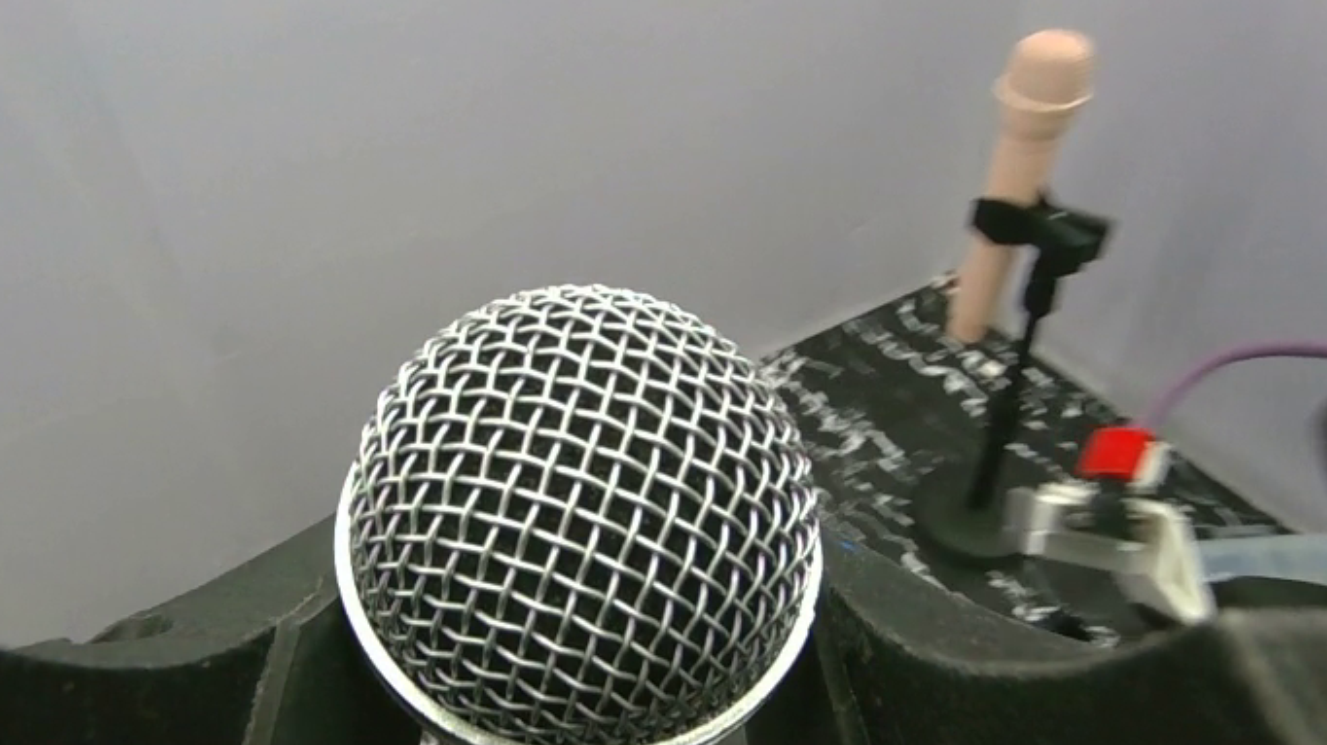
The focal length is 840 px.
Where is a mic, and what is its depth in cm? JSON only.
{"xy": [578, 555], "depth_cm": 7.7}
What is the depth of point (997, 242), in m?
0.571
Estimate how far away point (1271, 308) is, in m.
0.687
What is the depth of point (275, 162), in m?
0.571
